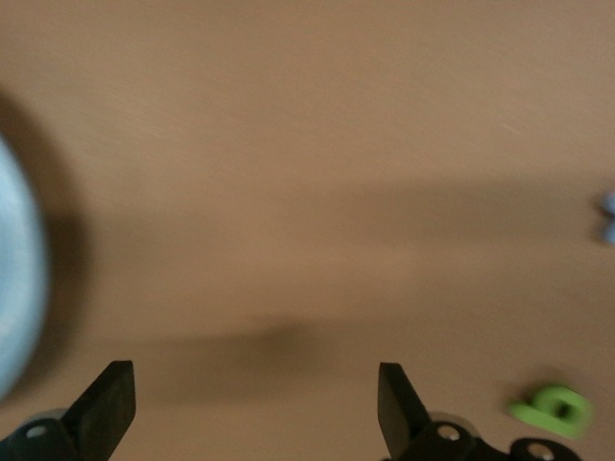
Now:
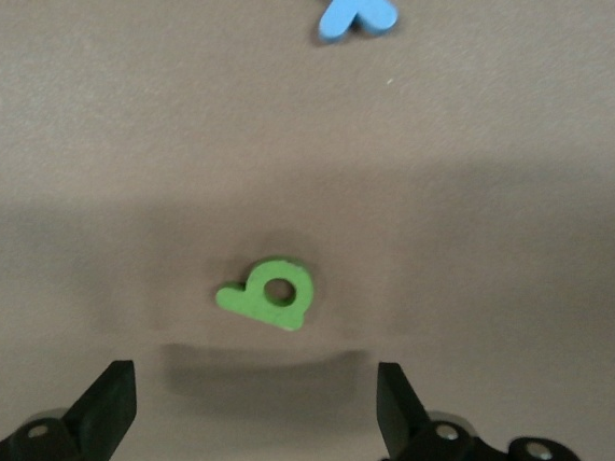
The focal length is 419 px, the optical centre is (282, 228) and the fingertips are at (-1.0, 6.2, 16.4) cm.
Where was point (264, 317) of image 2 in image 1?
[551, 428]
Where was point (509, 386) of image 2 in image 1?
out of view
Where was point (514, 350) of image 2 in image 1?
out of view
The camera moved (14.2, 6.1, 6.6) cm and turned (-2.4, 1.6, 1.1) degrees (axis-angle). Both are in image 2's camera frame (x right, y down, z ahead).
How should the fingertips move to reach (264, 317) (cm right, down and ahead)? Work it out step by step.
Match in image 1: (551, 428)
Lens distortion: small
Without the rotation = (551, 428) rotated by (2.4, -1.6, -1.1) degrees = (534, 399)
Parallax in x = 534 − 264 = 270 px
Pixels from centre = 534 − 282 = 252 px
Depth = (focal length × move right − pixels from centre × move ahead) ÷ parallax = (419 × 14.2 − 252 × 6.6) ÷ 270 = (5949.8 − 1663.2) ÷ 270 = 4286.6 ÷ 270 = 15.9 cm
Right of the camera = (x − centre x) × depth ÷ focal length = (264 − 282) × 15.9 ÷ 419 = -0.7 cm
Down from the camera = (y − centre y) × depth ÷ focal length = (317 − 228) × 15.9 ÷ 419 = 3.4 cm
Offset = (right, down, depth) − fingertips = (-0.7, 3.4, 15.9) − (-1.0, 6.2, 16.4) = (0.3, -2.8, -0.5) cm
Between the fingers? no
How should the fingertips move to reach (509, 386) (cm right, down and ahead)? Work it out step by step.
Match in image 1: out of view, so can't triangulate
Estimated depth ≈ 15.8 cm
Right of the camera = (x − centre x) × depth ÷ focal length = (509 − 282) × 15.8 ÷ 419 = 8.6 cm
Down from the camera = (y − centre y) × depth ÷ focal length = (386 − 228) × 15.8 ÷ 419 = 6.0 cm
Offset = (right, down, depth) − fingertips = (8.6, 6.0, 15.8) − (-1.0, 6.2, 16.4) = (9.6, -0.2, -0.6) cm
Between the fingers? no
